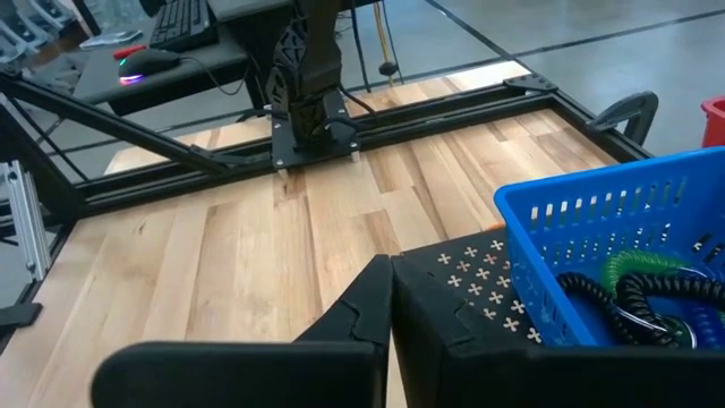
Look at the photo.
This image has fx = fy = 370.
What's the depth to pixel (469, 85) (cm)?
Its depth is about 64.1 cm.
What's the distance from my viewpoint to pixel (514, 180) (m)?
Approximately 0.453 m.
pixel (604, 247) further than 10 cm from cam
Yes
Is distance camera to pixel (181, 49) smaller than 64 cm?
No
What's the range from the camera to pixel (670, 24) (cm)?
Its depth is about 268.9 cm.
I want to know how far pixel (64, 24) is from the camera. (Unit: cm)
Roughly 360.8 cm from the viewpoint.
